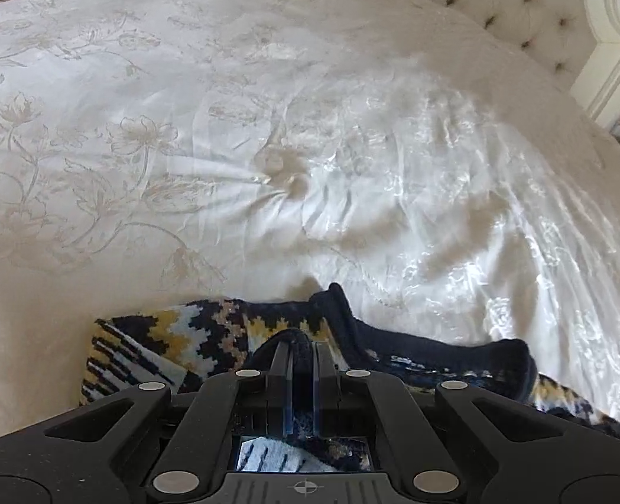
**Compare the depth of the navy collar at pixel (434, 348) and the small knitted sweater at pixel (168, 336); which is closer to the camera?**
The small knitted sweater.

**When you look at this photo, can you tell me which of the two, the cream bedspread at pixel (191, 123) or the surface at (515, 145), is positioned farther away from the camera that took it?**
The surface at (515, 145).

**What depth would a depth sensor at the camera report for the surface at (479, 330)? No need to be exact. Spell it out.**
Fifteen inches.

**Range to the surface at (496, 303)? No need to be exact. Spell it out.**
Sixteen inches.

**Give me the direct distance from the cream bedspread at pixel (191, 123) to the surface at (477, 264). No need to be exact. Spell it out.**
Thirteen inches.

